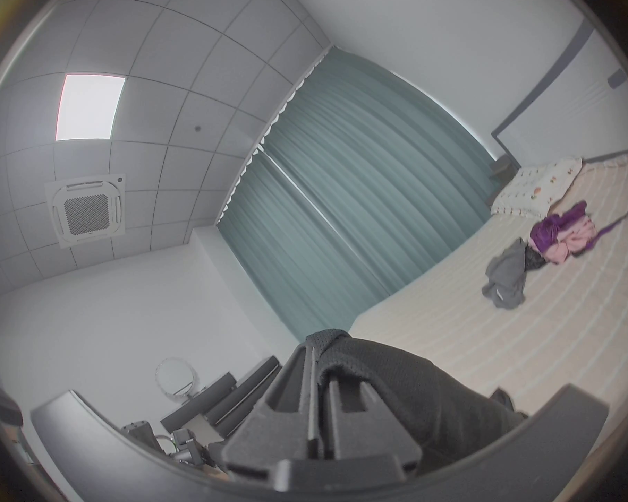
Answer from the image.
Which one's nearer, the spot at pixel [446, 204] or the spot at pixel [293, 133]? The spot at pixel [446, 204].
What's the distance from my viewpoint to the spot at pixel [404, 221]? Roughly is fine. About 5 feet.
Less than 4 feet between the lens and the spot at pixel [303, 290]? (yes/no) No.
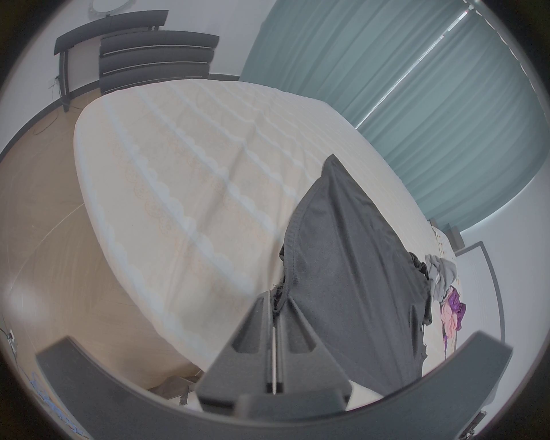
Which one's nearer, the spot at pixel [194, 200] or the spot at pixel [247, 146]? The spot at pixel [194, 200].
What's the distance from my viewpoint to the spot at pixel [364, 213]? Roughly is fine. About 1 foot.
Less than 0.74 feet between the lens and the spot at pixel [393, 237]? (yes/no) No.
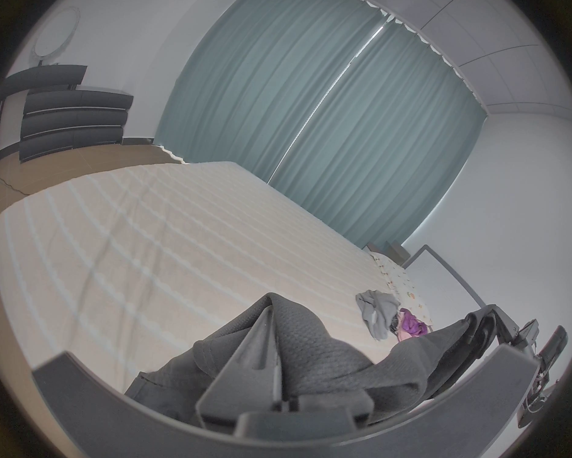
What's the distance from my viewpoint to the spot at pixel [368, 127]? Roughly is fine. About 4 feet.
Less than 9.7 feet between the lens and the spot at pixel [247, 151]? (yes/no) Yes.
